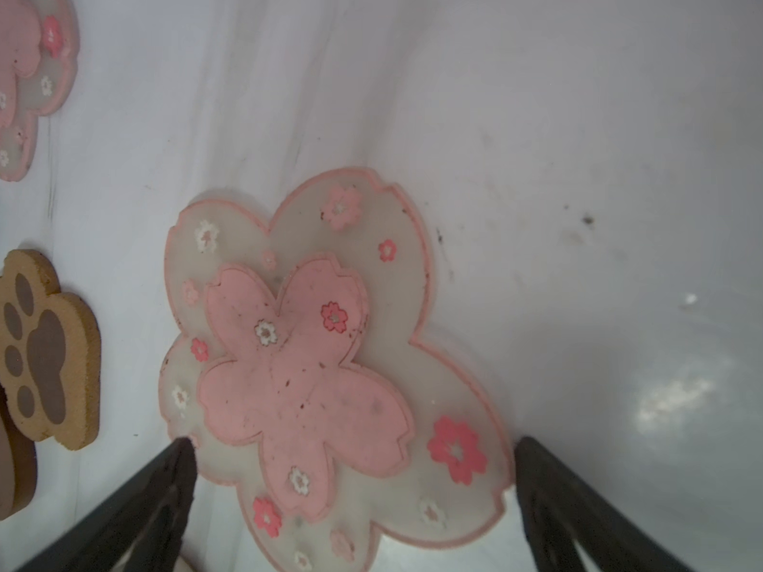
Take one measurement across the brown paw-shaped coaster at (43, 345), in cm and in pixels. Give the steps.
Real size ≈ 11.2 cm
Opposite edges: (39, 253), (46, 437)
Size in the image = √((46 - 39)² + (437 - 253)²) = 184 px
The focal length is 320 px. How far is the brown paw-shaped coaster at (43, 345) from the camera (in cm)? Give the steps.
Distance = focal length · real size / size in the image = 320 · 11.2 / 184 = 19.5 cm
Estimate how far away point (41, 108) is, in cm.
17.7
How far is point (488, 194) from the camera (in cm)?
9.2
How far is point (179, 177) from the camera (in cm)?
14.0
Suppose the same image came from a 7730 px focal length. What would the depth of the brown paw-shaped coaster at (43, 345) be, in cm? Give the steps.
Distance = focal length · real size / size in the image = 7730 · 11.2 / 184 = 470.5 cm
